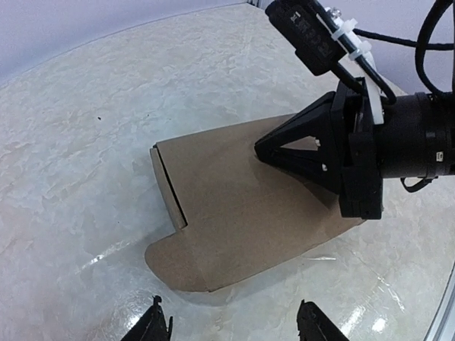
How far is the cardboard near x=244, y=216 laterally from where the fingertips are? Give it in mm. A rough figure will do.
right by 10 millimeters
How far past the fingertips, in the pointing direction, is the cardboard near x=244, y=216?
1) 99 millimeters
2) 56 millimeters
1)
